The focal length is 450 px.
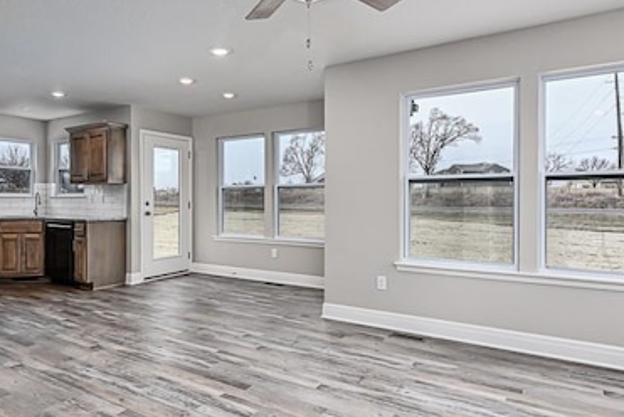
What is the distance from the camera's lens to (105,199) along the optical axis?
6.30m

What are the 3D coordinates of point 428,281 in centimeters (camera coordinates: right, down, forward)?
(96, 63, 408)

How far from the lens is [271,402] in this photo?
8.54ft

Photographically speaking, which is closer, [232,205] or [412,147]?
[412,147]

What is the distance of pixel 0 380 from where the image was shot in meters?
2.63

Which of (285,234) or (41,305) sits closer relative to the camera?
(41,305)

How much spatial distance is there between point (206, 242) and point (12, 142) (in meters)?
3.36

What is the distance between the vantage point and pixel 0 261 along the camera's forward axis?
563cm

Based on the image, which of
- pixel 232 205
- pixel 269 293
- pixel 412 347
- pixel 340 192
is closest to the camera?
pixel 412 347

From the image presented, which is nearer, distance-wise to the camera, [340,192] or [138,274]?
[340,192]

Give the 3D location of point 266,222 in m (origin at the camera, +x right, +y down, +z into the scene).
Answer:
(-0.68, 0.20, 6.39)

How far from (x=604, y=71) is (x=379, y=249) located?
6.95 ft

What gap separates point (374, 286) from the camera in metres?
4.31

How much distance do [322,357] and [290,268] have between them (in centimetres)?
286

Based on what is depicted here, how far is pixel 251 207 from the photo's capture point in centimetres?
656

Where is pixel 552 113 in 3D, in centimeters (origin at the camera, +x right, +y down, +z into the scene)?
(178, -72, 374)

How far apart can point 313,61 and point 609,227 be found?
2680mm

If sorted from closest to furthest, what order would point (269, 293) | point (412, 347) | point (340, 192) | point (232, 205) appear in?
point (412, 347) < point (340, 192) < point (269, 293) < point (232, 205)

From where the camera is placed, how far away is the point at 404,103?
13.8 ft

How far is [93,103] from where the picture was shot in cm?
571

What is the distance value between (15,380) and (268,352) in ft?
5.68

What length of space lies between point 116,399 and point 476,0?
3343mm

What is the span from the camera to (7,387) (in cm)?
254
